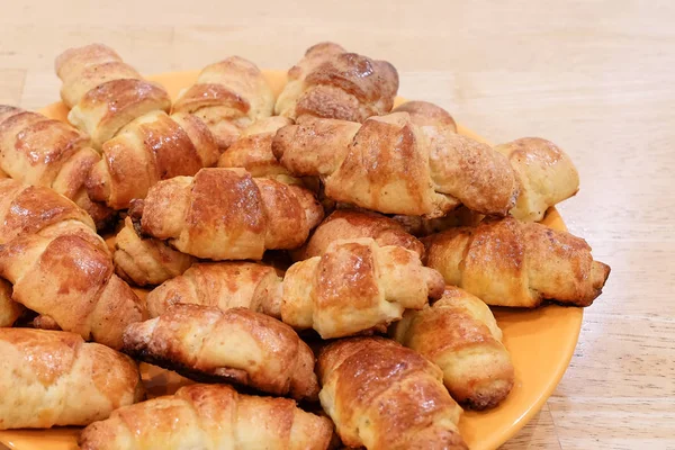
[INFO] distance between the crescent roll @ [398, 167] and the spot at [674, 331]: 156 mm
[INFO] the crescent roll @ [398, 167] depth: 436 mm
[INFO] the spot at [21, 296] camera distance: 410 mm
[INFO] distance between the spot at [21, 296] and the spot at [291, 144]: 124 mm
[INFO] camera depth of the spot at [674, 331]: 494 mm
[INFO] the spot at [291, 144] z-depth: 457 mm
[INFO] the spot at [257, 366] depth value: 393 mm
